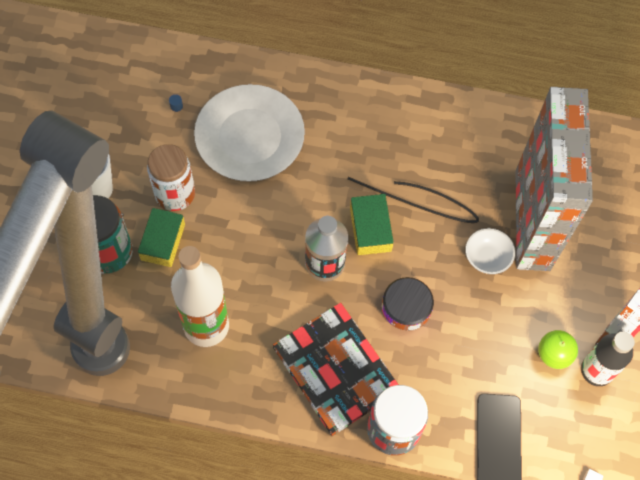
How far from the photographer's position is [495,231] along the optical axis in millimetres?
1801

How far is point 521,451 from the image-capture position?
1668 millimetres

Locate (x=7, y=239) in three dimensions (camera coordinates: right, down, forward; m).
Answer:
(-0.360, -0.001, 1.208)

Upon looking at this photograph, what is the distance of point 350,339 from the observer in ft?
5.650

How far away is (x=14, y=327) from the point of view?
1.740 metres

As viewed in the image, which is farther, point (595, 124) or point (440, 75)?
point (440, 75)

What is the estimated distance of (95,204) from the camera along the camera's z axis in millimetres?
1676

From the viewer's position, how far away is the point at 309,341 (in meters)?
1.719

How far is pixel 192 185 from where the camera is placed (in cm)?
179.9

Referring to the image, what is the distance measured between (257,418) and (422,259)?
39.4 cm

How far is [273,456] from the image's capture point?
241.0 centimetres

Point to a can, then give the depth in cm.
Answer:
(407,303), 173.4 cm

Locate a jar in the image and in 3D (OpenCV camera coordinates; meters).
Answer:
[397,420], at (0.116, 0.270, 1.565)

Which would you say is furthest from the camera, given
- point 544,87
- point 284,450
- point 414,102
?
point 544,87

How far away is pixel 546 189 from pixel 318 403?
1.616 ft

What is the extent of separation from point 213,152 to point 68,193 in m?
0.642

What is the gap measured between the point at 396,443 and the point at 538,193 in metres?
0.451

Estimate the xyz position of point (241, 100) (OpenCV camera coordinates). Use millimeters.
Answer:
(-143, -254, 1910)

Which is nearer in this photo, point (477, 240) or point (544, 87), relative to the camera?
point (477, 240)
